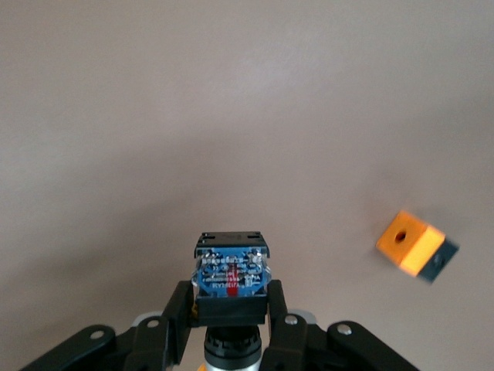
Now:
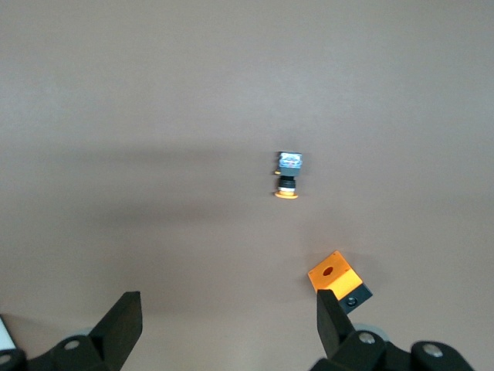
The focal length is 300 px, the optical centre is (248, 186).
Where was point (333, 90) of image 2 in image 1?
[350, 35]
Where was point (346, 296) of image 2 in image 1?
[432, 257]
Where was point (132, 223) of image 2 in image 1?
[176, 251]
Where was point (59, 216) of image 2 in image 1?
[98, 267]
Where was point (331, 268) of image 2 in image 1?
[403, 232]
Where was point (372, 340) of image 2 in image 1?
on the gripper
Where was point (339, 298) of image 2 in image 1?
[424, 262]
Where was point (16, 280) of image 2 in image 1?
hidden
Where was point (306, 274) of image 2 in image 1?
[374, 247]
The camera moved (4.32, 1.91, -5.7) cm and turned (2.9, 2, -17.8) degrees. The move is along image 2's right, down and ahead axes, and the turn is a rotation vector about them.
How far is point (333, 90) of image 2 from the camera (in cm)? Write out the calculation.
Match in image 1: (350, 35)
Lens distortion: small
With the camera's turn undone = (350, 35) rotated by (-2.9, -2, 17.8) degrees = (374, 90)
Shift in x = 374 − 333 = 41 px
Pixels from centre = 374 − 248 = 126 px
Depth = (focal length × move right − pixels from centre × move ahead) ÷ shift = (300 × 4.32 − 126 × (-5.7)) ÷ 41 = (1296 − (-718.2)) ÷ 41 = 2014.2 ÷ 41 = 49.1 cm
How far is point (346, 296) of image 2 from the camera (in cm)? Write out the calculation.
Match in image 1: (432, 257)
Lens distortion: small
With the camera's turn undone = (432, 257) rotated by (-2.9, -2, 17.8) degrees = (389, 323)
Shift in x = 389 − 346 = 43 px
Pixels from centre = 389 − 248 = 141 px
Depth = (focal length × move right − pixels from centre × move ahead) ÷ shift = (300 × 4.32 − 141 × (-5.7)) ÷ 43 = (1296 − (-803.7)) ÷ 43 = 2099.7 ÷ 43 = 48.8 cm
